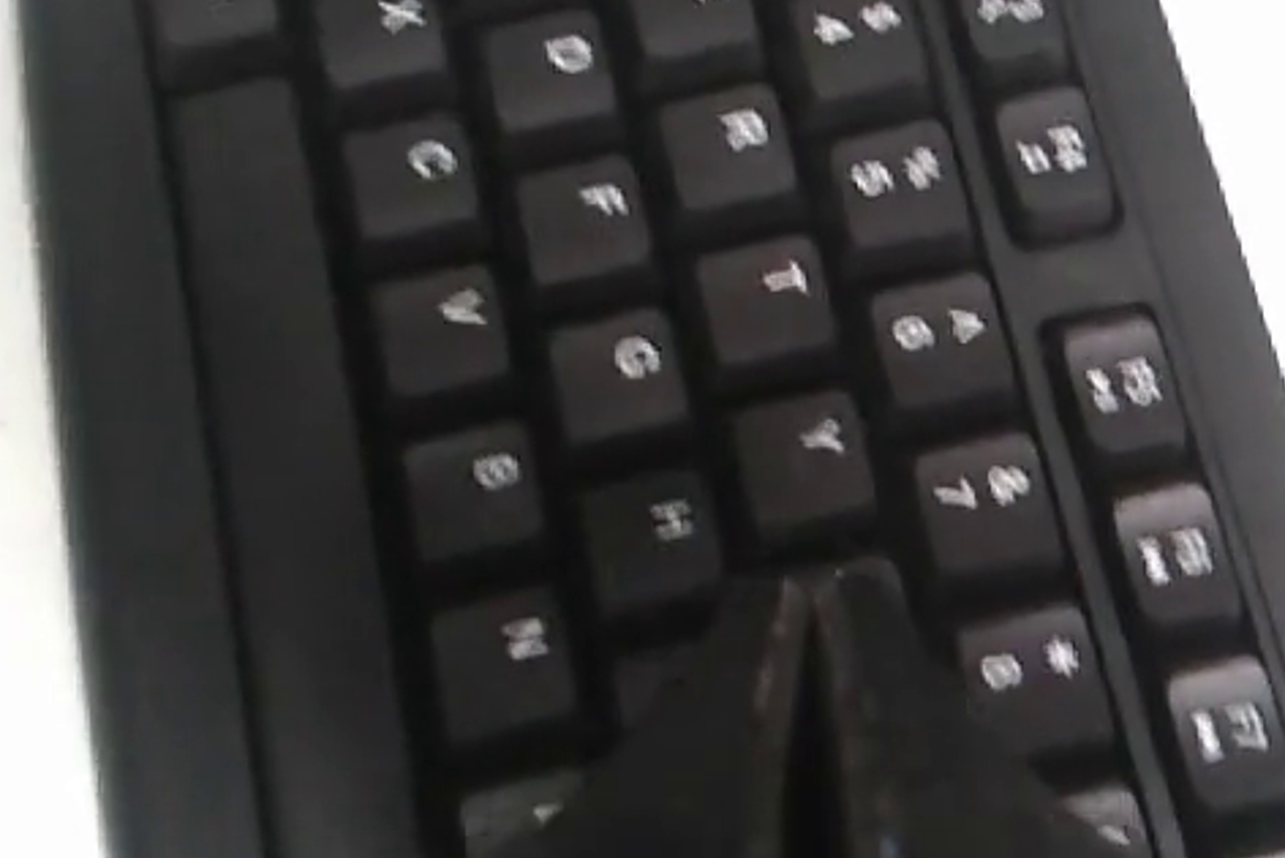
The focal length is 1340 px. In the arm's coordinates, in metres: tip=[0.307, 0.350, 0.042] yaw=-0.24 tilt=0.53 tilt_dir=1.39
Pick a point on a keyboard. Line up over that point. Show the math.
Keyboard: at (608, 192)
Where the gripper would land: (807, 719)
Error right in the picture ≈ -0.025 m
Error up in the picture ≈ 0.061 m
Picture right, in the arm's axes = (cos(yaw), sin(yaw)) = (cos(-0.24), sin(-0.24)) = (0.971, -0.238)
Picture up, in the arm's axes = (-sin(yaw), cos(yaw)) = (0.238, 0.971)
Move = error right · picture right + error up · picture up = -0.025 · (0.971, -0.238) + 0.061 · (0.238, 0.971) = (-0.010, 0.065) m
New position = tip + move = (0.307, 0.350) + (-0.010, 0.065) = (0.297, 0.415) m
Distance to move = √((-0.010)² + 0.065²) = 0.066 m
Lined up before the move (within 0.02 m)? 0.066 ≥ 0.02, so no
